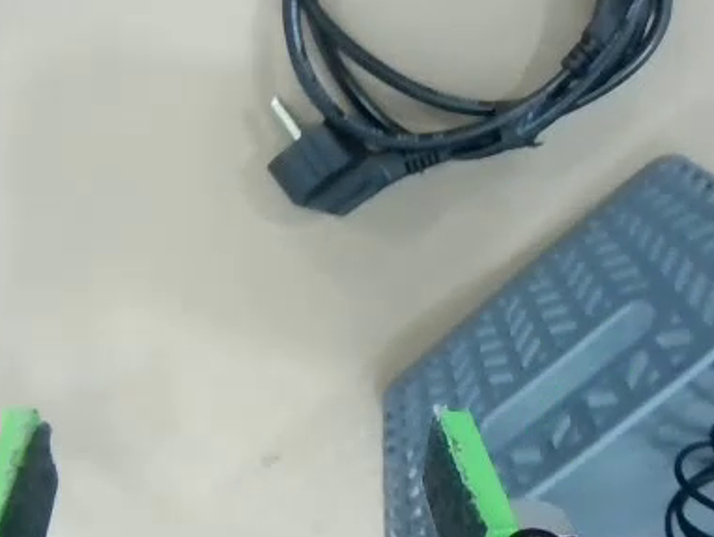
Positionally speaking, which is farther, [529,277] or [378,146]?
[529,277]

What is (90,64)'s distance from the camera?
269mm

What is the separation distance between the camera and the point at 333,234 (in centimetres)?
30.1

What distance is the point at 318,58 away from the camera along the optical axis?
10.33 inches

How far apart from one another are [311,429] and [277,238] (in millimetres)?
112

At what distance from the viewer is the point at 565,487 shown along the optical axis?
0.378m

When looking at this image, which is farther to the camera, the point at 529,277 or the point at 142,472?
the point at 142,472

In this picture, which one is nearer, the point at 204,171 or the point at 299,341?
the point at 204,171

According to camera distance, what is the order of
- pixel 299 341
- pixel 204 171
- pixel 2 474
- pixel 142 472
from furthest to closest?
1. pixel 142 472
2. pixel 299 341
3. pixel 204 171
4. pixel 2 474

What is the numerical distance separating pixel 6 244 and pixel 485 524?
0.294 metres

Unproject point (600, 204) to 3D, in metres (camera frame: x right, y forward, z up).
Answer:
(0.108, 0.288, 0.028)

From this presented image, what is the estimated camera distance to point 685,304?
0.215 metres

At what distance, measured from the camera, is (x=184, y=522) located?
398 mm

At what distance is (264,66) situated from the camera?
267mm

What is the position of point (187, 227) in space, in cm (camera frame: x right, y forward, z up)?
(-7.7, 30.3, 1.8)

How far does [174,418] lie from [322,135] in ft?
0.627

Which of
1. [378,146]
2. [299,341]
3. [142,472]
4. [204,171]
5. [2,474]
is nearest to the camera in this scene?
[2,474]

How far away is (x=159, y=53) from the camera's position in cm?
26.6

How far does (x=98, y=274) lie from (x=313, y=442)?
0.143 meters

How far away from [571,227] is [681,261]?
69 mm

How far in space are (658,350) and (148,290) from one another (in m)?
0.230

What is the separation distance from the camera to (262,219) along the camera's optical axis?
29.9 centimetres

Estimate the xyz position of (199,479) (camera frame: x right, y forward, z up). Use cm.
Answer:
(-9.5, 37.9, -12.3)
